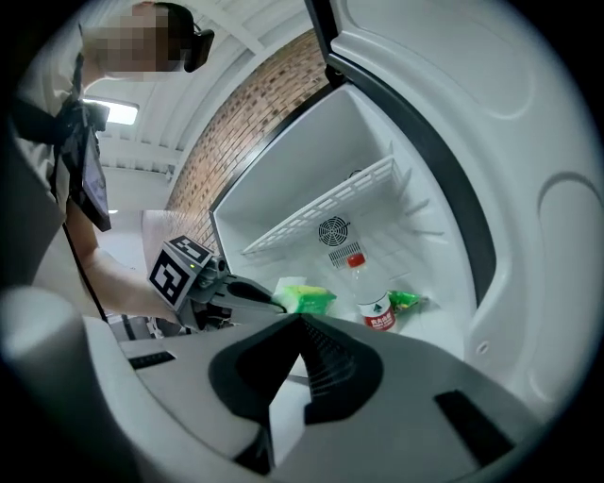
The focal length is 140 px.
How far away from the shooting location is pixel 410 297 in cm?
20.7

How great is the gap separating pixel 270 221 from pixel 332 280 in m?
0.256

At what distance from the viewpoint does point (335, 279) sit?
39.0 centimetres

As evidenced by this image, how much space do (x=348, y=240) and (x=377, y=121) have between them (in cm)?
27.1

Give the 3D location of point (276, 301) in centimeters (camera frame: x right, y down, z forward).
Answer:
(-3.3, 9.1, 19.8)

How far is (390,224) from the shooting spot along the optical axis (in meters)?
0.301

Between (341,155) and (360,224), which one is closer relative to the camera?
(341,155)

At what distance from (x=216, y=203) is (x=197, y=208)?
3.290ft

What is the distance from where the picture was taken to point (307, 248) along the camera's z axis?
0.422m

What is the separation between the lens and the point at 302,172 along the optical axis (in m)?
0.295

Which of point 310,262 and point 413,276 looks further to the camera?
point 310,262

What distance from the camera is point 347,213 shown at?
0.348 m

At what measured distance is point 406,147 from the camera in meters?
0.115

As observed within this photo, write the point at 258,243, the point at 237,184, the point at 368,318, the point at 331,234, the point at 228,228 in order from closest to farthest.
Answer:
1. the point at 368,318
2. the point at 237,184
3. the point at 258,243
4. the point at 228,228
5. the point at 331,234

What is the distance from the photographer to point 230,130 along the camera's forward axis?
777 millimetres

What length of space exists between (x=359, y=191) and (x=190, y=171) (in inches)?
61.58

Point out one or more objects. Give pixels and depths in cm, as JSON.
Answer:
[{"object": "label", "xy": [379, 320], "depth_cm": 20.5}]

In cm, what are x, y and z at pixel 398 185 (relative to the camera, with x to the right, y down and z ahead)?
(16.8, -9.2, 20.4)
